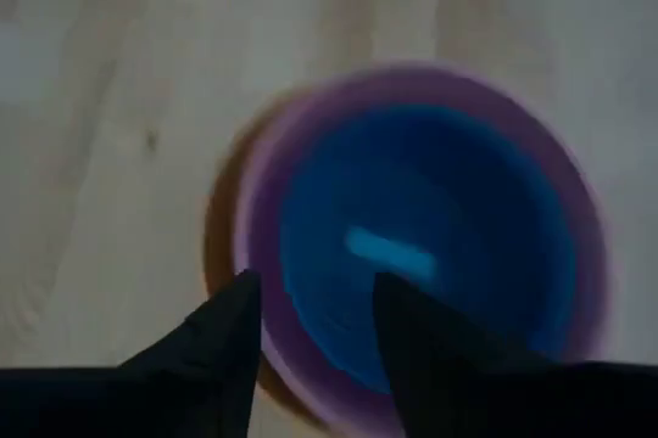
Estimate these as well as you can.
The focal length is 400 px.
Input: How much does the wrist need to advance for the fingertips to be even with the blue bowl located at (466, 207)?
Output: About 0.091 m.
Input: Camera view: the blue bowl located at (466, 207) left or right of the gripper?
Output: Right.
